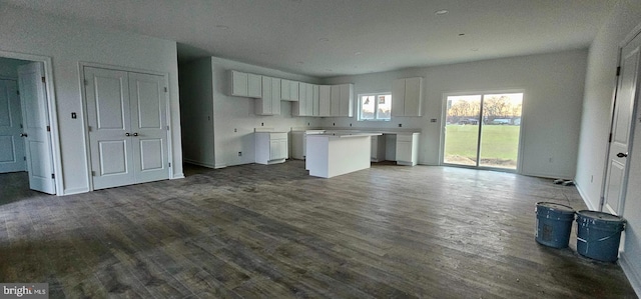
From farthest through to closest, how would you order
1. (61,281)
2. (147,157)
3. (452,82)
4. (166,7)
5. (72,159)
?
1. (452,82)
2. (147,157)
3. (72,159)
4. (166,7)
5. (61,281)

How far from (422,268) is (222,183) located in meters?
4.04

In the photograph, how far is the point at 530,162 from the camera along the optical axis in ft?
20.8

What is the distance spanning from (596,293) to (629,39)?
2563mm

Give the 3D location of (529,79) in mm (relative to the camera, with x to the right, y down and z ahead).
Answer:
(4609, -1548, 6211)

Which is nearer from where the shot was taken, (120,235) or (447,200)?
(120,235)

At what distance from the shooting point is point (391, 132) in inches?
313

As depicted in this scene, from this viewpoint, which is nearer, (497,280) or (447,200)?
(497,280)

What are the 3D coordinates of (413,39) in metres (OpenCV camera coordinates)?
(1.65, -1.97, 5.02)

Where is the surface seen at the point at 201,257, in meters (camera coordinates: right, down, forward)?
(-1.03, 0.94, 2.45)

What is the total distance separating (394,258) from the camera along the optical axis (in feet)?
8.00

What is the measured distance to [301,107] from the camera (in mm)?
8820

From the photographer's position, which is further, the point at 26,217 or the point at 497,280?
the point at 26,217

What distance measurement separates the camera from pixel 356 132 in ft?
28.4

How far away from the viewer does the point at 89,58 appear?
4.48m

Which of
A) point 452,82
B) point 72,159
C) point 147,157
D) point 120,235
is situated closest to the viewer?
point 120,235

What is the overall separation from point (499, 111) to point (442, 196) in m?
3.62

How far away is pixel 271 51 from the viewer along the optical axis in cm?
604

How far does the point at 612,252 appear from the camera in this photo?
7.83ft

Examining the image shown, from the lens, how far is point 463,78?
7062mm

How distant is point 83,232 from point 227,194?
1851mm

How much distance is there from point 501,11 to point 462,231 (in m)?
2.92

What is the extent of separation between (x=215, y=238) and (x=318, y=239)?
1.04 meters
